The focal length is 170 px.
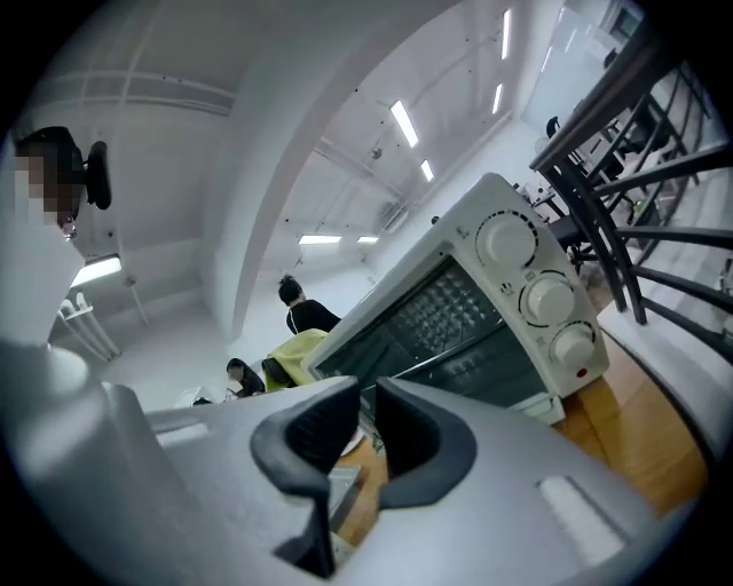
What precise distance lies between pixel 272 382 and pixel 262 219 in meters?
1.25

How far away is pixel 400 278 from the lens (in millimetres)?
173

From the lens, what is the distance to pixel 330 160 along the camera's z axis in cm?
249.1

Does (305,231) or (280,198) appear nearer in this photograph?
(280,198)

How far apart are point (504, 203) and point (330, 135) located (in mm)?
3157

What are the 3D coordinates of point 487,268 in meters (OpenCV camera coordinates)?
(0.101, -0.021, 0.130)

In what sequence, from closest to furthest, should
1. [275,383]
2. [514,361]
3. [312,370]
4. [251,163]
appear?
[514,361]
[312,370]
[275,383]
[251,163]

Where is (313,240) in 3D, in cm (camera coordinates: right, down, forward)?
(-110.6, -103.8, 325.3)

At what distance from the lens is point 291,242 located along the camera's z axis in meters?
3.39

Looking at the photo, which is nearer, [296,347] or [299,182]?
[296,347]

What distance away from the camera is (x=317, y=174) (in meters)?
2.58

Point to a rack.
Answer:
(440, 356)

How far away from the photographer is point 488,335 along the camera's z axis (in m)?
0.18

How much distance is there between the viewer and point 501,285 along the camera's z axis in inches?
5.05

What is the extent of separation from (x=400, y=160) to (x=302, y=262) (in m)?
3.46

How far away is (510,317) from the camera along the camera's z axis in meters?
0.13

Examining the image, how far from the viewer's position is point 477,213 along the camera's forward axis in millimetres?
121

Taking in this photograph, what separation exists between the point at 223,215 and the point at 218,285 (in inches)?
38.37
